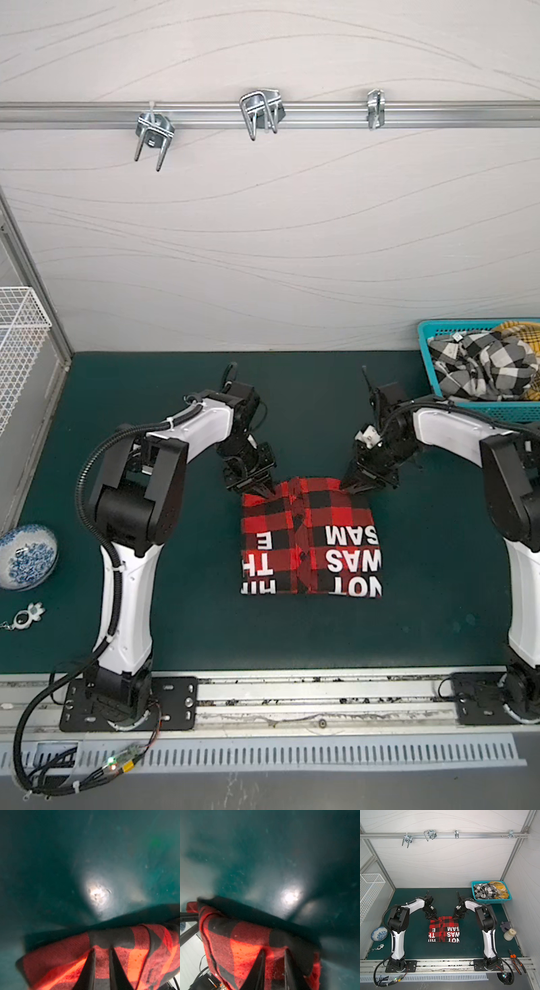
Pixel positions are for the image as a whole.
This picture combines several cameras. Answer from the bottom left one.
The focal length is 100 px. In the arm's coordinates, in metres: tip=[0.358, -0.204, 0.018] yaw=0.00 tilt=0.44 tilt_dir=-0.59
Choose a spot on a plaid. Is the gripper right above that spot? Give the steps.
Plaid: pixel (138, 958)
Spot straight below the gripper: (101, 956)
Offset right in the image ≈ 0.035 m
Offset up in the image ≈ -0.009 m
Image right, in the arm's axes = (cos(yaw), sin(yaw)) = (cos(0.00), sin(0.00)) = (1.000, 0.000)
Image up, in the arm's axes = (-sin(yaw), cos(yaw)) = (0.000, 1.000)
Move = offset right × image right + offset up × image up = 0.035 × (1.000, 0.000) + (-0.009) × (0.000, 1.000) = (0.035, -0.009) m
Target = tip + move = (0.358, -0.204) + (0.035, -0.009) = (0.393, -0.213) m
Length of the move = √(0.035² + (-0.009)²) = 0.036 m
Lined up (within 0.02 m)? 0.036 ≥ 0.02, so no
